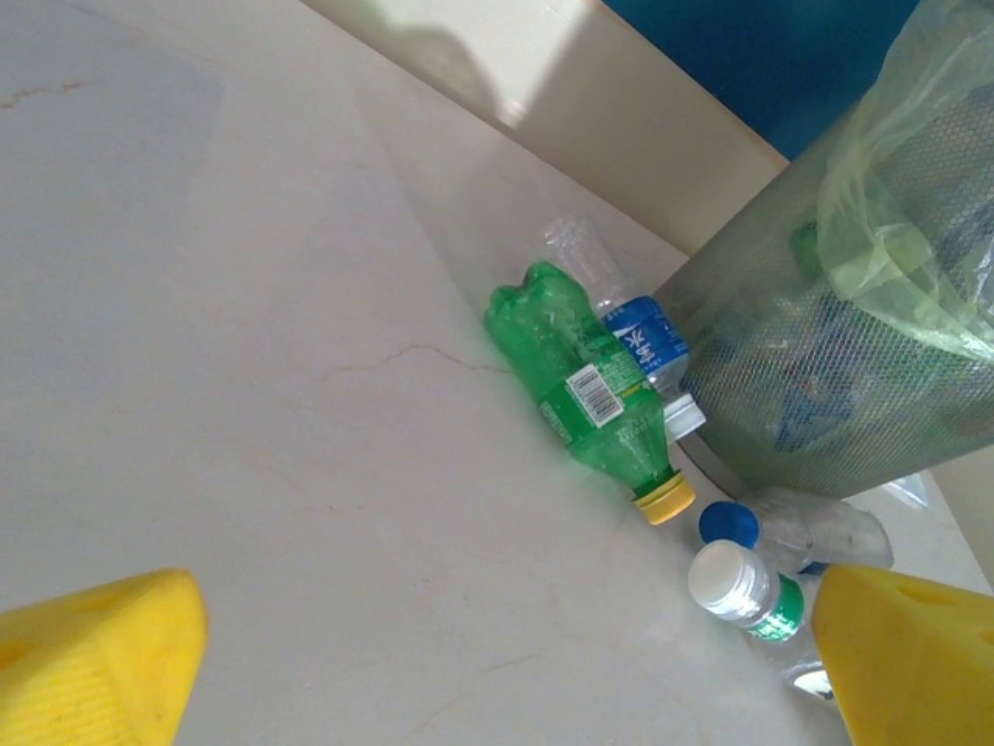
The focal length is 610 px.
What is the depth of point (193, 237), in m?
0.288
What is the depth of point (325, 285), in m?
0.321
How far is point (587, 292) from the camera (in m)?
0.364
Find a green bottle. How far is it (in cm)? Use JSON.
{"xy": [583, 389], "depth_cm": 32.7}
